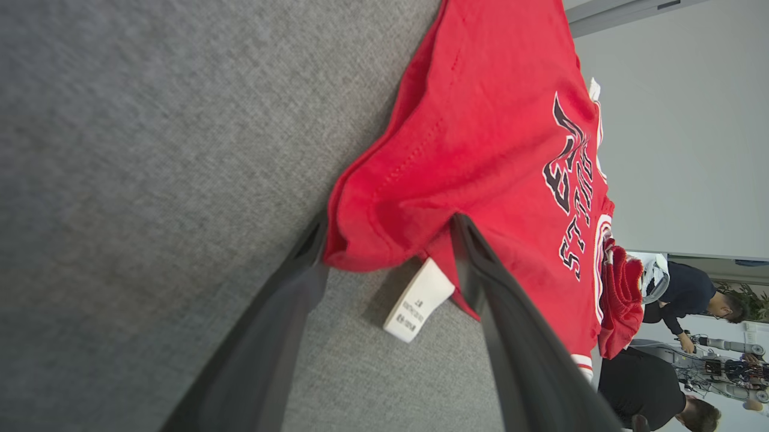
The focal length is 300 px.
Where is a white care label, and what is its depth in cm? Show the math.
Position in the image: (419, 300)
Opposite edges: (392, 335), (442, 272)
Size in pixels = sqrt((442 - 392)^2 + (335 - 272)^2) = 80 px
Real size: about 3.5 cm
Distance from the camera = focal length * real size / size in pixels = 300 * 3.5 / 80 = 13.1 cm
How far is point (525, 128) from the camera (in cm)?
18.5
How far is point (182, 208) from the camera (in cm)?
6.9
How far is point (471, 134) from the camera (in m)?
0.14
